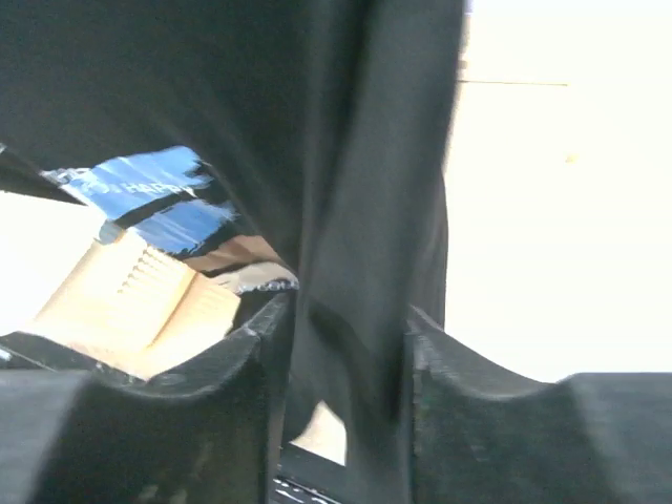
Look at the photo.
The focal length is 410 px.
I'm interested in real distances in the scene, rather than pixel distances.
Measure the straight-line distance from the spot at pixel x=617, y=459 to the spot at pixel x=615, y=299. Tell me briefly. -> Best guess: 51.6 centimetres.
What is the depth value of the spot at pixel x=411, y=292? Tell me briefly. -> Approximately 13.5 centimetres.
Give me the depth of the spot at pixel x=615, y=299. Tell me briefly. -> I'd say 45.9 centimetres.
